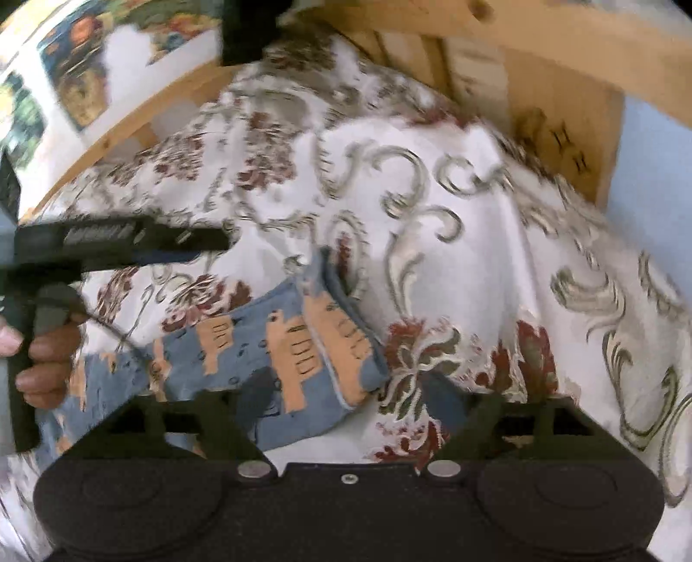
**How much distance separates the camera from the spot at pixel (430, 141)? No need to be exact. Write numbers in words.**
two hundred twenty millimetres

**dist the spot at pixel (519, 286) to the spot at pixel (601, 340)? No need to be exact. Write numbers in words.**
fifty-three millimetres

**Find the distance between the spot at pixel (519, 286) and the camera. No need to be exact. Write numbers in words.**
one hundred thirty-five millimetres

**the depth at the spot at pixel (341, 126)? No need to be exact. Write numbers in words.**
three hundred three millimetres

